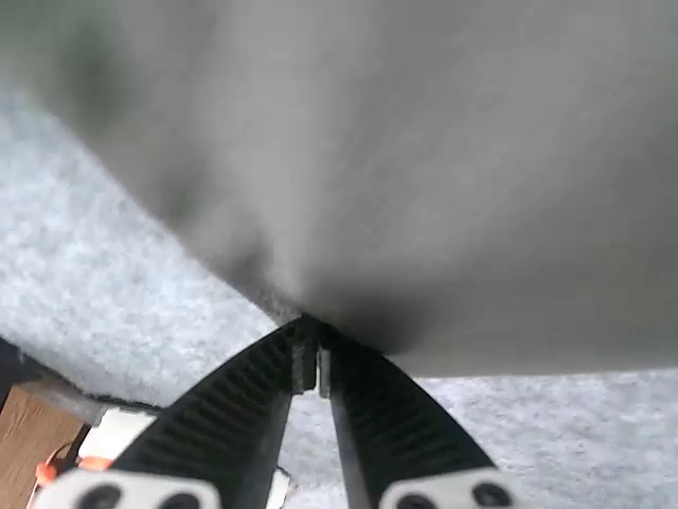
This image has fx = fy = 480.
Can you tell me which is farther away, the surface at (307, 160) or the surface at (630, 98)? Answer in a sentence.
Of the surface at (307, 160) and the surface at (630, 98), the more distant from the viewpoint is the surface at (307, 160).
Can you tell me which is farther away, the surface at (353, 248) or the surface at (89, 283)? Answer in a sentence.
Of the surface at (353, 248) and the surface at (89, 283), the more distant from the viewpoint is the surface at (89, 283).
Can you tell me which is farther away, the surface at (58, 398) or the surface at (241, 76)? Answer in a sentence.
Of the surface at (58, 398) and the surface at (241, 76), the more distant from the viewpoint is the surface at (58, 398).
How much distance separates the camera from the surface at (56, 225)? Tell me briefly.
The surface at (56, 225) sits 0.138 m from the camera.
